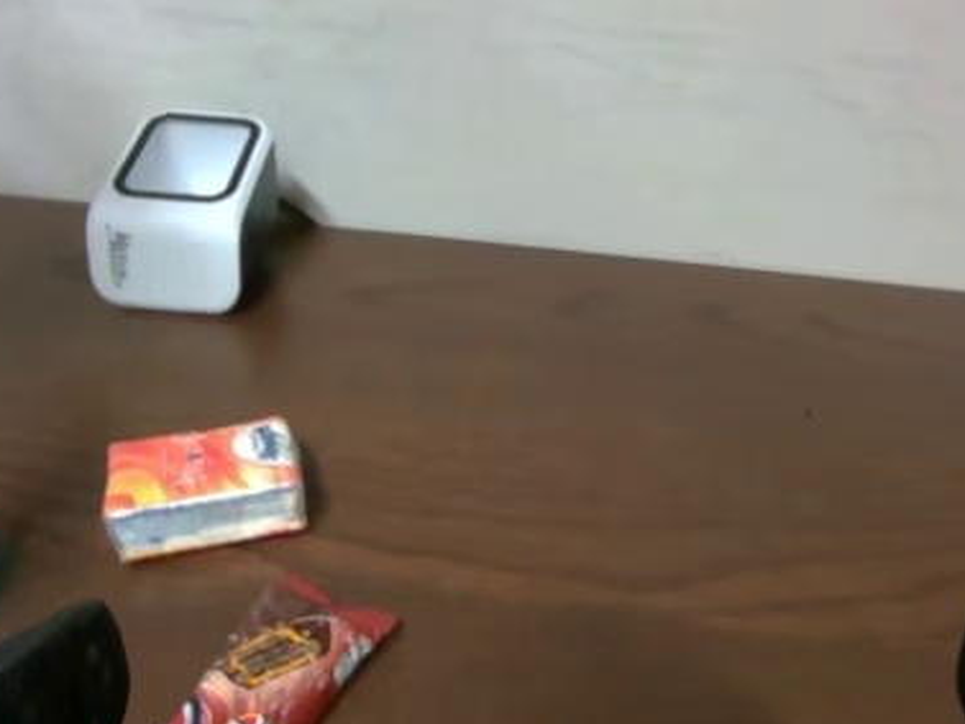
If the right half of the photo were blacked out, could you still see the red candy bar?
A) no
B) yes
B) yes
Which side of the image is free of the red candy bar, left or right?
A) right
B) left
A) right
